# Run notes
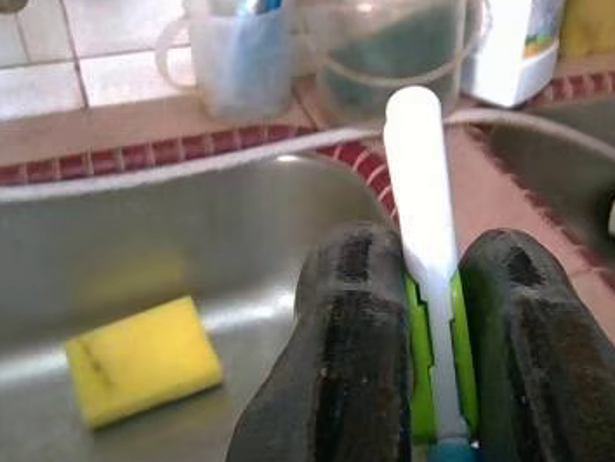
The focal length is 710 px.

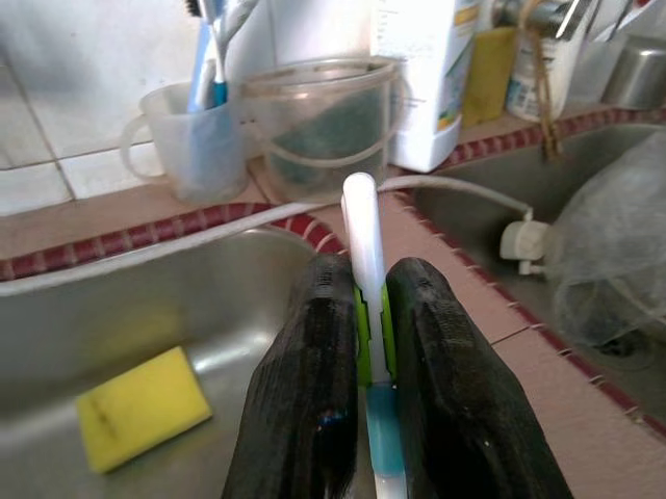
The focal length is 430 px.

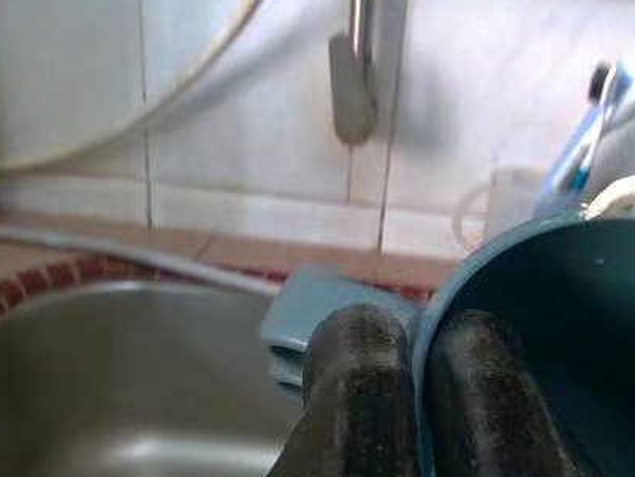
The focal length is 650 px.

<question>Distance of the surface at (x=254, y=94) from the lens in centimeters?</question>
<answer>49.2 centimetres</answer>
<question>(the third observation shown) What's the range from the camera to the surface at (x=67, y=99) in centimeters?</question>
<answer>51.1 centimetres</answer>
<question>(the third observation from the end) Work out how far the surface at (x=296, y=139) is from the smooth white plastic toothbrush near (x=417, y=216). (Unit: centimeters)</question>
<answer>38.1 centimetres</answer>
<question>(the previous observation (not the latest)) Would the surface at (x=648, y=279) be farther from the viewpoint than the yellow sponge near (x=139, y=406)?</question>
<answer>yes</answer>
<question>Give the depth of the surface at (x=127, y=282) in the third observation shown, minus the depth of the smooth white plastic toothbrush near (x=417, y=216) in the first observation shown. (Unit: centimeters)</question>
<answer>36.4 centimetres</answer>
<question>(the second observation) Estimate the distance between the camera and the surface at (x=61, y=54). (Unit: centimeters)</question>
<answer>29.6 centimetres</answer>
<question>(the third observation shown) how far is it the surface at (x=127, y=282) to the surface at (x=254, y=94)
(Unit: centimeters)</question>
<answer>16.8 centimetres</answer>
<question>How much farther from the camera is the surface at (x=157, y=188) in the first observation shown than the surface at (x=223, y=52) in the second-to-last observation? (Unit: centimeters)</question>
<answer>19.3 centimetres</answer>
